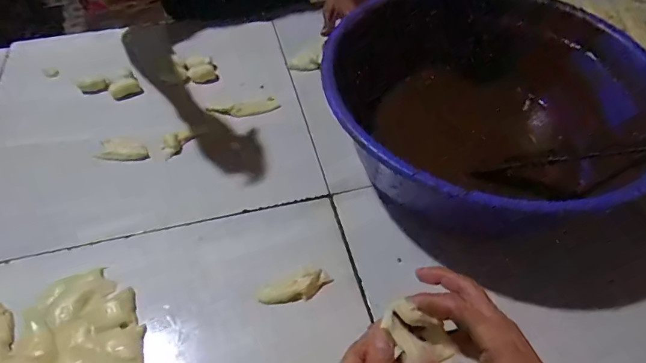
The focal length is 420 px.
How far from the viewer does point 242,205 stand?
1.899 ft

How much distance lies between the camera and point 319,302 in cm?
56.5

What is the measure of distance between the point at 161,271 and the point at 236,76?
0.383 meters

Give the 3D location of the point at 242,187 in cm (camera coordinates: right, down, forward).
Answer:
(-11.4, 0.8, 59.3)

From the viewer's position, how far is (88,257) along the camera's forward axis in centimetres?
52.3

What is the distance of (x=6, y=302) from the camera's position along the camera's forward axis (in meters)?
0.480

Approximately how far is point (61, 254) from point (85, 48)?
44.7cm

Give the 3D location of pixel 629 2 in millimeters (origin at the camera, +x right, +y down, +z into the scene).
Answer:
(632, -370, 862)

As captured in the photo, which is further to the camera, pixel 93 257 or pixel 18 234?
pixel 18 234

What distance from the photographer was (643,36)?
815 millimetres

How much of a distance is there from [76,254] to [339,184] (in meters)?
0.351

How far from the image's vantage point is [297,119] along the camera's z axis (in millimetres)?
681

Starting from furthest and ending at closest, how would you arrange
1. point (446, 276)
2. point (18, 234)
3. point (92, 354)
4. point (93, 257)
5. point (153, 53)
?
point (153, 53) > point (18, 234) > point (93, 257) > point (92, 354) > point (446, 276)

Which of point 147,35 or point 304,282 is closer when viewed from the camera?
point 304,282

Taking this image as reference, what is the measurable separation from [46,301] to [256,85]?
0.446m

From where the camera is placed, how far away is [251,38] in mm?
817

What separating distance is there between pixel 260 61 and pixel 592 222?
1.949ft

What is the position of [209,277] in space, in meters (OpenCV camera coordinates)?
(-0.144, 0.123, 0.533)

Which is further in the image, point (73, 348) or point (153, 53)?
point (153, 53)

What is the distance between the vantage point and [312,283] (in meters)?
0.492

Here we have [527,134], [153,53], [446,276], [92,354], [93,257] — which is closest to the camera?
[446,276]

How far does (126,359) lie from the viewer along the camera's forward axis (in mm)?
445

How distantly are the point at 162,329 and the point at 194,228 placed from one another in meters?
0.132
